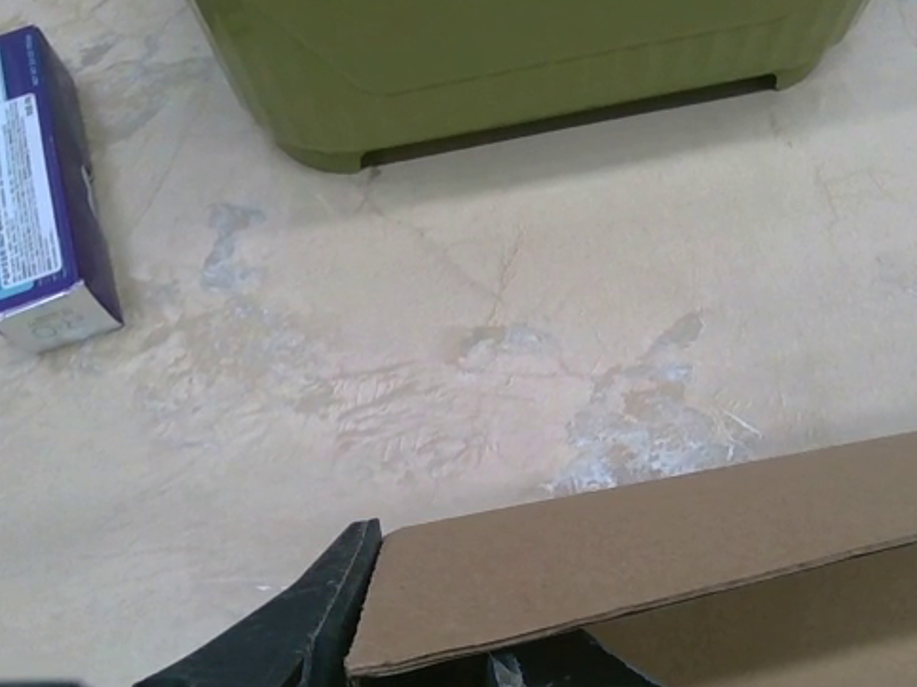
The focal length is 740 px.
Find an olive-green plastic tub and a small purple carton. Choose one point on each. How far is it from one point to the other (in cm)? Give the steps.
Olive-green plastic tub: pixel (352, 55), depth ≈ 32.4 cm
Small purple carton: pixel (48, 293), depth ≈ 34.2 cm
Gap in the image plane ≈ 17.6 cm
Depth gap = 34.2 - 32.4 = 1.8 cm
Distance = √(gap in the image plane² + depth gap²) = √(17.6² + 1.8²) = 17.7 cm
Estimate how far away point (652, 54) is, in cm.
35.9
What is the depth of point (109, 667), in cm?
31.2
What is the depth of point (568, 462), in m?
0.336
